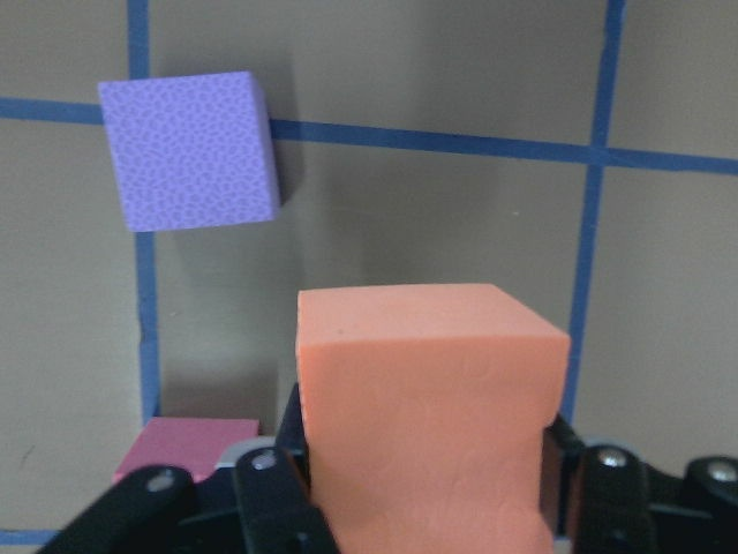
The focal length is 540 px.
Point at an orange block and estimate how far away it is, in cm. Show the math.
Pixel: (431, 383)
Endpoints: (303, 418), (552, 418)
Apparent size = 552 - 303 = 249 px
Physical size ≈ 5.8 cm
Depth = focal length × physical size / apparent size = 540 × 5.8 / 249 = 12.6 cm
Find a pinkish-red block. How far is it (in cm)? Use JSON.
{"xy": [190, 443], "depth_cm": 27.6}
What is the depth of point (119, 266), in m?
0.284
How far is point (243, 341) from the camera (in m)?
0.297
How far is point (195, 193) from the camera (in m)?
0.215
